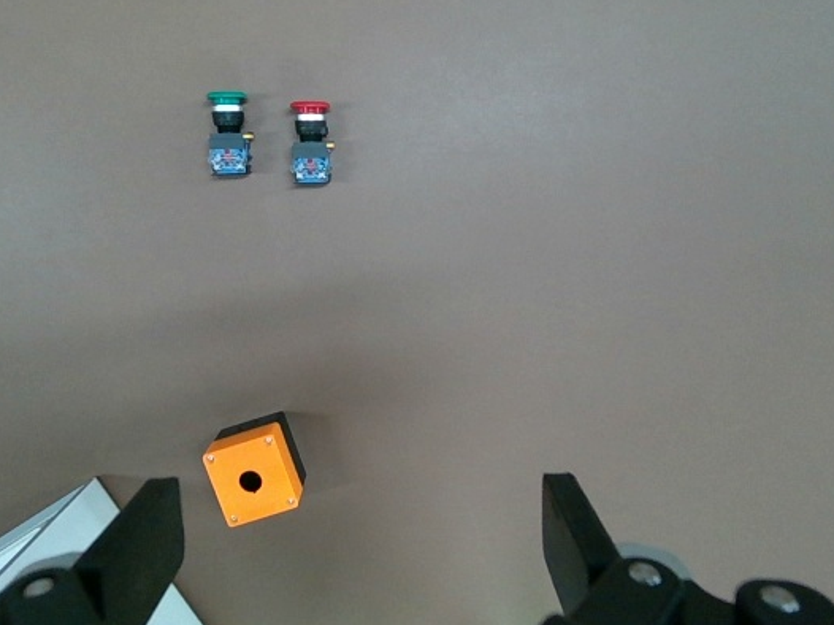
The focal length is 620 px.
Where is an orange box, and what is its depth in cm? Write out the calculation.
Position in the image: (252, 465)
Endpoints: (213, 485), (298, 455)
Size in pixels = √((298 - 213)² + (485 - 455)²) = 90 px
Actual size ≈ 8.6 cm
Depth = focal length × actual size / size in pixels = 620 × 8.6 / 90 = 59.2 cm
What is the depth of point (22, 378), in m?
0.635
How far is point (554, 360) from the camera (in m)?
0.644
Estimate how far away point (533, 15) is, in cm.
59.7
